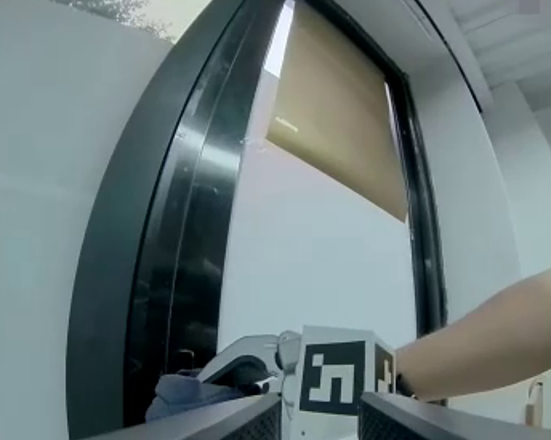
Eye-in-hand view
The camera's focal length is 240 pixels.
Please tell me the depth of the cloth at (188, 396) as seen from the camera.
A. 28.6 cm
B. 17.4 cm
B
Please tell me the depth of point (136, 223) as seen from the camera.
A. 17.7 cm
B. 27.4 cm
B
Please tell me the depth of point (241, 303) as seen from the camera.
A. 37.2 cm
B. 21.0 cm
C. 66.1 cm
A
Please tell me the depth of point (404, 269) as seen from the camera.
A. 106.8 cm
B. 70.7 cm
B
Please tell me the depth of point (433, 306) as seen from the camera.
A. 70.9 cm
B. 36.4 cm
A
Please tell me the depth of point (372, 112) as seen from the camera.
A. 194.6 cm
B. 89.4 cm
B
